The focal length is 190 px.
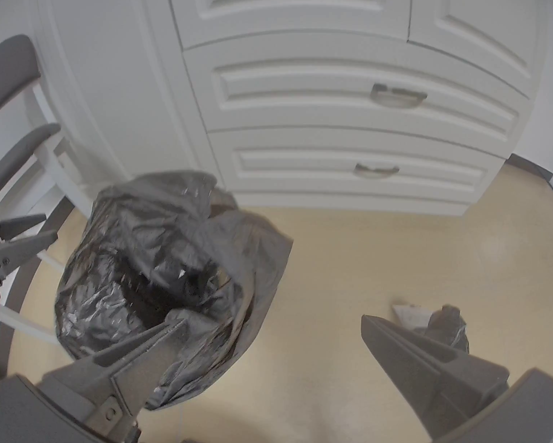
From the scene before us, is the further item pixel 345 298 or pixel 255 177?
pixel 255 177

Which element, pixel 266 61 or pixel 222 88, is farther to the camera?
pixel 222 88

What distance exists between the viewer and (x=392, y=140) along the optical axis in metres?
0.355

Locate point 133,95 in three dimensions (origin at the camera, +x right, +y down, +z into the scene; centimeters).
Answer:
(-32.3, -29.1, 31.2)

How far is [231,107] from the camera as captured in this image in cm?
34.3

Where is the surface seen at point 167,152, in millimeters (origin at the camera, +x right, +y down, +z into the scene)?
(-292, -186, 442)

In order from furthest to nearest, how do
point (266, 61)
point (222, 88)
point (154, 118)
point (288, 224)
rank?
point (288, 224)
point (154, 118)
point (222, 88)
point (266, 61)

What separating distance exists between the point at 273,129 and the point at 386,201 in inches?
14.86

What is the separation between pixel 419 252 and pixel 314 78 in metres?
0.499

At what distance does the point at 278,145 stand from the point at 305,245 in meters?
0.261

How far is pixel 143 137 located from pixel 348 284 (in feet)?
2.090

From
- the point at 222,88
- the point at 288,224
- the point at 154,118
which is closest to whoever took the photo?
the point at 222,88

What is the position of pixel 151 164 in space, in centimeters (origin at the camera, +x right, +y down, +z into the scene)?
(-36.6, -17.0, 47.5)

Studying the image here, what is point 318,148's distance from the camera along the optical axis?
402 mm

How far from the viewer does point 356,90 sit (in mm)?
290

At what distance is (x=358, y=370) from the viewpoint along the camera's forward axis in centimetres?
29.6

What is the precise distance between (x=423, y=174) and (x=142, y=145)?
0.749 metres

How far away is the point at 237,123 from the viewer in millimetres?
371

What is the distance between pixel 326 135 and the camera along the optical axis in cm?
37.5

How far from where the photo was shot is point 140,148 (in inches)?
16.95

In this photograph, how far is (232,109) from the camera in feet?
1.138

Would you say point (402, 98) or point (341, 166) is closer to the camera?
point (402, 98)

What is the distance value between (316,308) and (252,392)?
0.222 m
